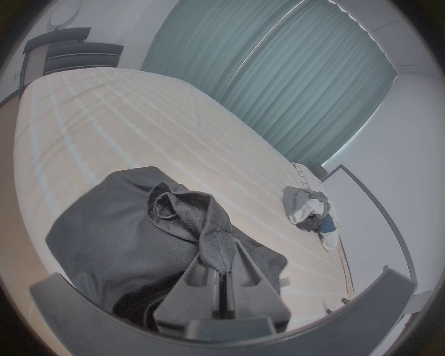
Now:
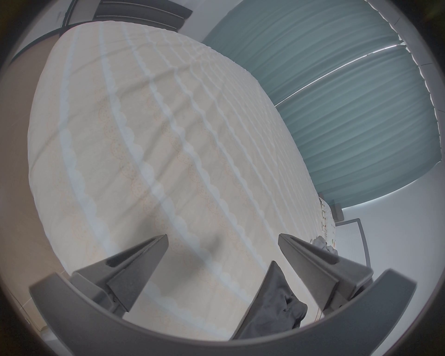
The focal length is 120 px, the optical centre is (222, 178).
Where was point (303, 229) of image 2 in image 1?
[257, 177]
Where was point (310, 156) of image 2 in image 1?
[267, 130]
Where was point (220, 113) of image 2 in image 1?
[125, 101]
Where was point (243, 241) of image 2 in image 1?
[129, 163]
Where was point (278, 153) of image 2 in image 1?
[203, 121]
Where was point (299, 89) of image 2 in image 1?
[232, 77]
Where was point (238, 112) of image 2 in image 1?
[147, 99]
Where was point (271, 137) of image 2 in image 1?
[192, 111]
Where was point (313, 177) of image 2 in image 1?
[280, 148]
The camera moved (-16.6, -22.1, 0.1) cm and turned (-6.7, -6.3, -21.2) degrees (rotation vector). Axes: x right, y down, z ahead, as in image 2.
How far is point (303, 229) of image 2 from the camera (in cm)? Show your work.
In image 1: (257, 177)
Lens distortion: too large to triangulate
Estimated depth ≈ 44.3 cm
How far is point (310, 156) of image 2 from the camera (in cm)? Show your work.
In image 1: (267, 130)
Lens distortion: too large to triangulate
Estimated depth ≈ 132.1 cm
